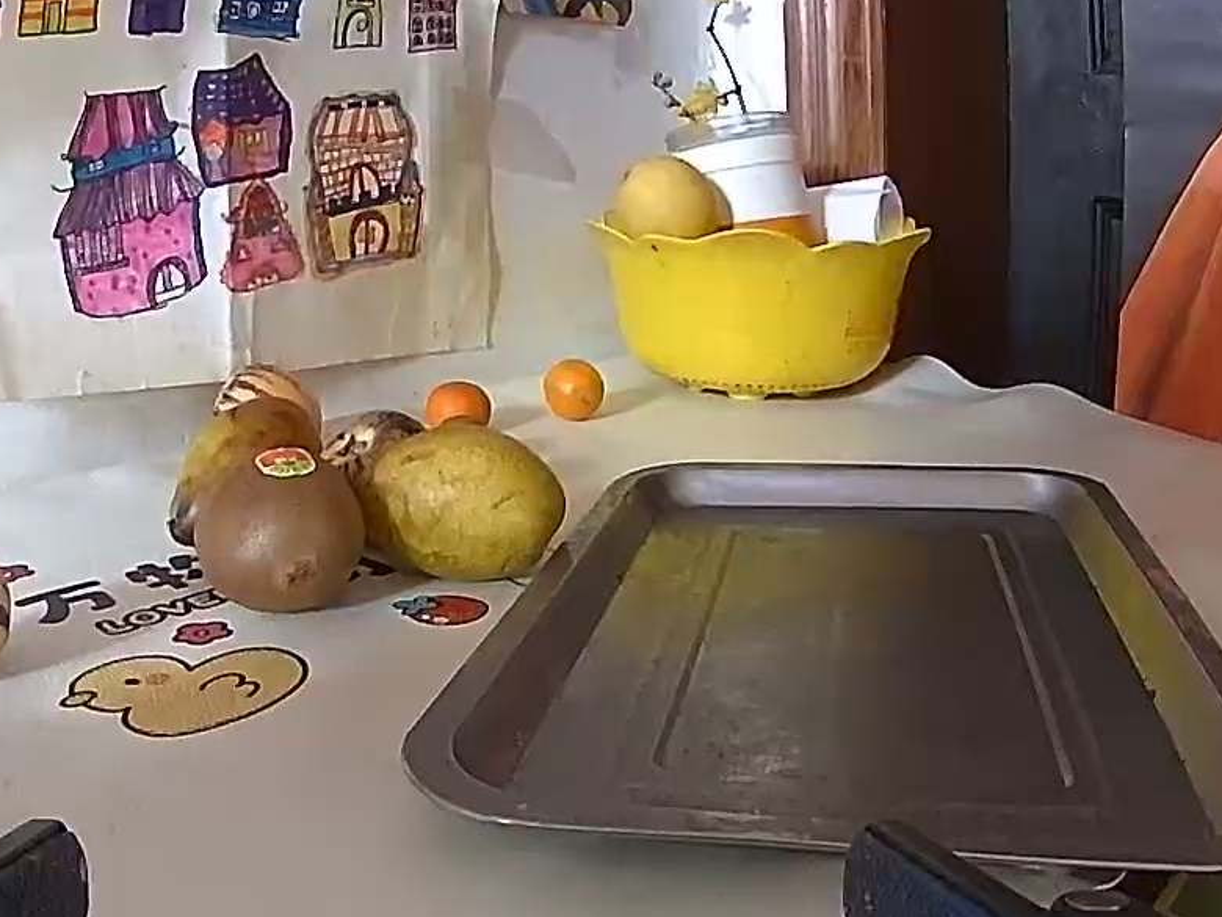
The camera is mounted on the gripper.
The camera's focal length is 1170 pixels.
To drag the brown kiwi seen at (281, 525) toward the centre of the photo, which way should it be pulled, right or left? Right
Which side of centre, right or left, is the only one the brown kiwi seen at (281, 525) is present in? Left
